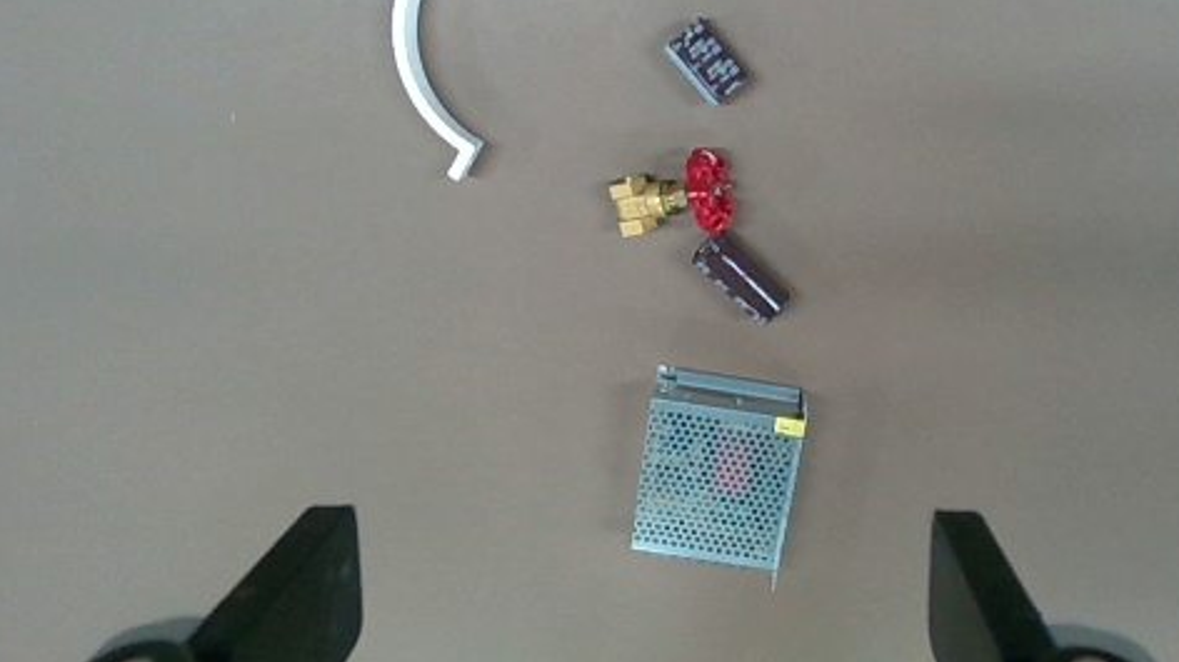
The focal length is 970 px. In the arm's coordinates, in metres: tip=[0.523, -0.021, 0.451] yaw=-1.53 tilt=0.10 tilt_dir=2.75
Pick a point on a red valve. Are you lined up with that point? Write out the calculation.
Red valve: at (710, 193)
Where the gripper would land: (718, 171)
Error right in the image ≈ -0.004 m
Error up in the image ≈ -0.011 m
Image right, in the arm's axes = (cos(yaw), sin(yaw)) = (cos(-1.53), sin(-1.53)) = (0.041, -0.999)
Image up, in the arm's axes = (-sin(yaw), cos(yaw)) = (0.999, 0.041)
Move = error right × image right + error up × image up = -0.004 × (0.041, -0.999) + (-0.011) × (0.999, 0.041) = (-0.011, 0.004) m
New position = tip + move = (0.523, -0.021) + (-0.011, 0.004) = (0.512, -0.017) m
Distance to move = √((-0.011)² + 0.004²) = 0.012 m
Lined up (within 0.02 m)? 0.012 < 0.02, so yes
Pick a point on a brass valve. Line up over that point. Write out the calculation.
Brass valve: at (643, 201)
Where the gripper would land: (718, 171)
Error right in the image ≈ -0.047 m
Error up in the image ≈ -0.018 m
Image right, in the arm's axes = (cos(yaw), sin(yaw)) = (cos(-1.53), sin(-1.53)) = (0.041, -0.999)
Image up, in the arm's axes = (-sin(yaw), cos(yaw)) = (0.999, 0.041)
Move = error right × image right + error up × image up = -0.047 × (0.041, -0.999) + (-0.018) × (0.999, 0.041) = (-0.020, 0.046) m
New position = tip + move = (0.523, -0.021) + (-0.020, 0.046) = (0.503, 0.025) m
Distance to move = √((-0.020)² + 0.046²) = 0.050 m
Lined up before moving (within 0.02 m)? 0.050 ≥ 0.02, so no
